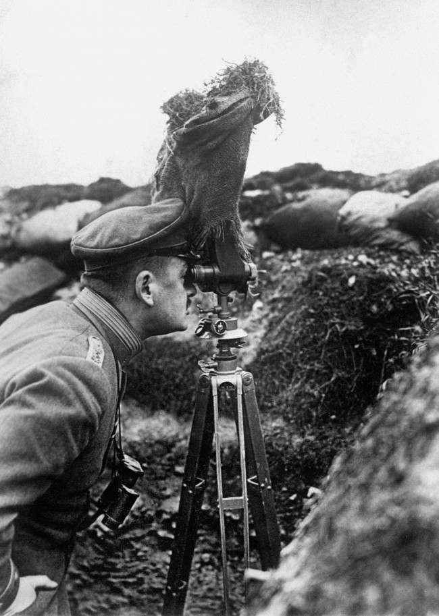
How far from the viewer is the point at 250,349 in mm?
3156

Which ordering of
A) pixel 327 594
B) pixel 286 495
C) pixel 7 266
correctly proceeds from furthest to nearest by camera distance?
1. pixel 7 266
2. pixel 286 495
3. pixel 327 594

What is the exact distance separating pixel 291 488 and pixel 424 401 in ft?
6.70

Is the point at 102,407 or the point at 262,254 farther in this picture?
the point at 262,254

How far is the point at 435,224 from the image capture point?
284 centimetres

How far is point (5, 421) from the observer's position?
4.11ft

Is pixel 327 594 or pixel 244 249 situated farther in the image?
pixel 244 249

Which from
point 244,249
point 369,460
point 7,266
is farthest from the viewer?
point 7,266

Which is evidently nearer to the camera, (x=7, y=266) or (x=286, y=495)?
(x=286, y=495)

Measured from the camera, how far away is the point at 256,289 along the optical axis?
6.89 ft

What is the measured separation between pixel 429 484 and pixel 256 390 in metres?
2.31

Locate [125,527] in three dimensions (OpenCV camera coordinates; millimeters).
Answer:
(-491, 1155, 2742)

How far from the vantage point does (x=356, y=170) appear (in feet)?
10.0

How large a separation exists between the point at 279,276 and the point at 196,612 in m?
1.93

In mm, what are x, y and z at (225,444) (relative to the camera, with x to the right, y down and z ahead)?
(36, 769, 2932)

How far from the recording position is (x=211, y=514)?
275 cm

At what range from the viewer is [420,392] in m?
0.85

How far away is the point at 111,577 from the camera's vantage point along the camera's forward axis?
8.32ft

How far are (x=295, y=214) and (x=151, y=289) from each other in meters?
1.94

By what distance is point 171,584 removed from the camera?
5.91 feet

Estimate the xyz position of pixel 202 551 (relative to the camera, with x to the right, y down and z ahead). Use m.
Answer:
(-0.08, 1.21, 2.59)

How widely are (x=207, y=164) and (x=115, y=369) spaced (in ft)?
2.57

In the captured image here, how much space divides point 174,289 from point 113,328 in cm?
26
